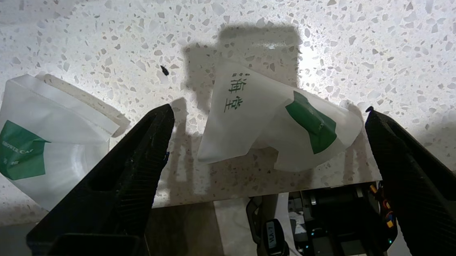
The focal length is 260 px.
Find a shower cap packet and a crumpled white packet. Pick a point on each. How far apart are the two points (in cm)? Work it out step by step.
Shower cap packet: pixel (30, 150), depth ≈ 13.3 cm
Crumpled white packet: pixel (272, 122), depth ≈ 11.7 cm
Difference in the image plane ≈ 12.3 cm
Depth difference = 13.3 - 11.7 = 1.6 cm
Total distance = sqrt(difference in the image plane^2 + depth difference^2) = sqrt(12.3^2 + 1.6^2) = 12.4 cm
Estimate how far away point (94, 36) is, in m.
0.15
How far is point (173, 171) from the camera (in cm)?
16.9
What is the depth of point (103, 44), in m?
0.15
